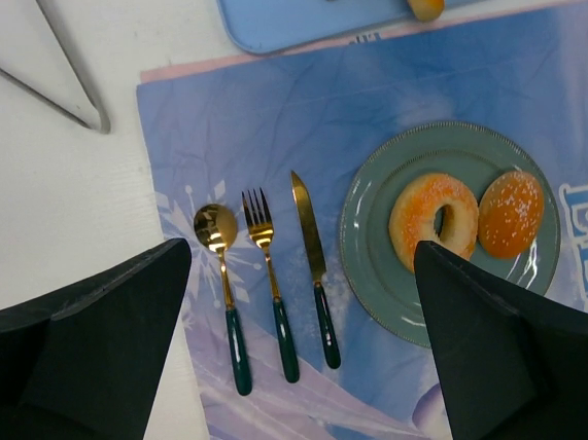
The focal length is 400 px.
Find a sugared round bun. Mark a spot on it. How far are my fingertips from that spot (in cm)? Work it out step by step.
Where the fingertips would meet: at (302, 247), depth ≈ 14.9 cm
Sugared round bun: at (431, 192), depth ≈ 36.7 cm
Ahead = object depth − fingertip depth = 36.7 − 14.9 = 21.8 cm
Right of the fingertips ≈ 11.0 cm
Down from the fingertips ≈ -2.5 cm
Straight-line distance = √(ahead² + right² + down²) = √(21.8² + 11.0² + (-2.5)²) = 24.5 cm
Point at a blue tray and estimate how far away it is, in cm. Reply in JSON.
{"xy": [274, 9], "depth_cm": 39.6}
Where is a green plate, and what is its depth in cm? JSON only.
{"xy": [469, 151], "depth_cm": 39.7}
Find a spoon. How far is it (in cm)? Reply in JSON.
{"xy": [214, 223], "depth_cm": 37.0}
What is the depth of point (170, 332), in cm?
13.4
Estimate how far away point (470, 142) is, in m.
0.396
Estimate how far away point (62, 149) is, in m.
0.380
